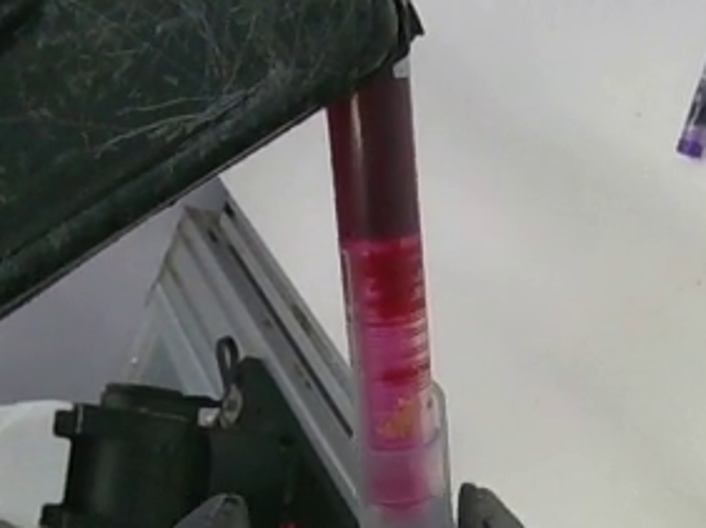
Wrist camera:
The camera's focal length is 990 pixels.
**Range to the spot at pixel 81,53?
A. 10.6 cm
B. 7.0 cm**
A

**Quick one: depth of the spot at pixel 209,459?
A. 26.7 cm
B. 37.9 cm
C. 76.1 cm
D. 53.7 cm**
D

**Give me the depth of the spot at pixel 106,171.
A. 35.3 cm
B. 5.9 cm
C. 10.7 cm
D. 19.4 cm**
C

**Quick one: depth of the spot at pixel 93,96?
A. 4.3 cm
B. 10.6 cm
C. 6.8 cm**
B

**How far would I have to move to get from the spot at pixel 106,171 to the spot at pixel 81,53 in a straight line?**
1.2 cm

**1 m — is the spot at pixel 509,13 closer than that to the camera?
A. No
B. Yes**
B

